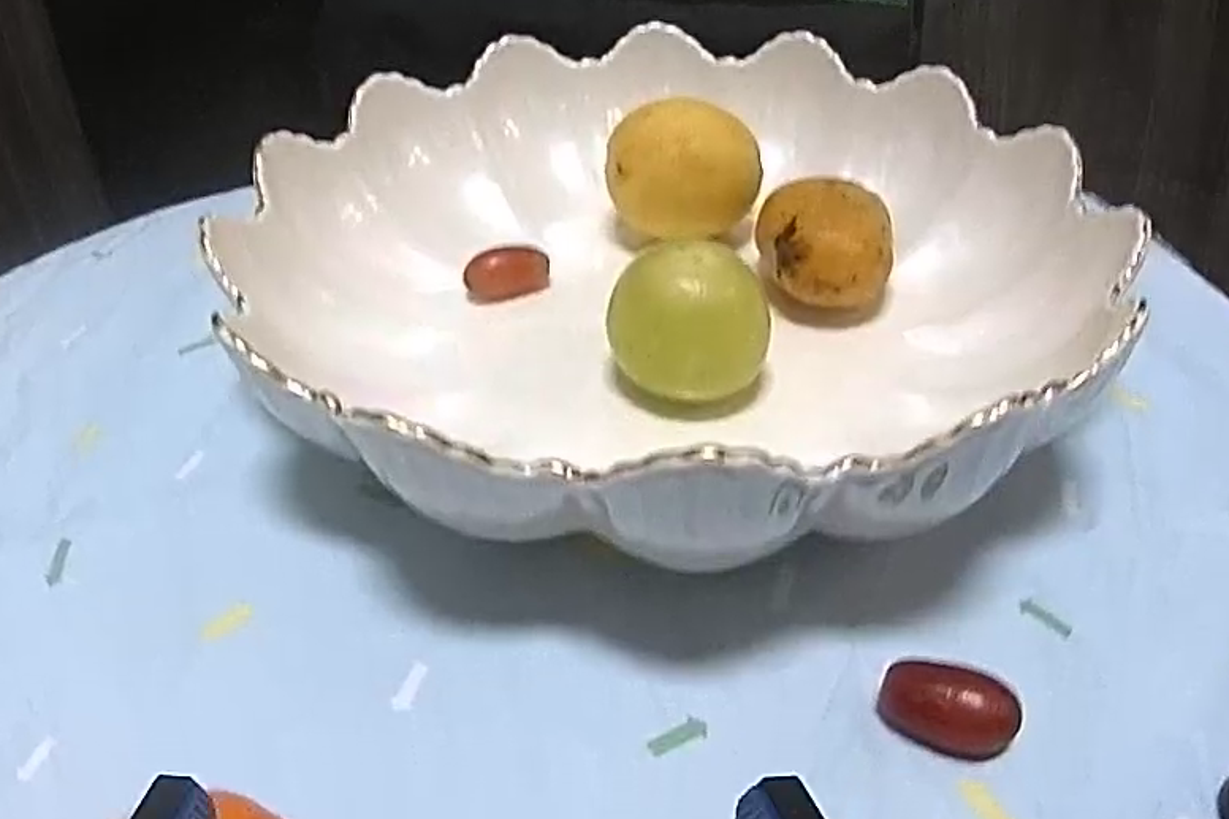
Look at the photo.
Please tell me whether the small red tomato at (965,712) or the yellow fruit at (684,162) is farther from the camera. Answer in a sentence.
It's the yellow fruit.
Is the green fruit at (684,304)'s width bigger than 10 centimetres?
nope
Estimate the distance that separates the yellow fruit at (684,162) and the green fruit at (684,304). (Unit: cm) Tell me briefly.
Roughly 8.6 centimetres.
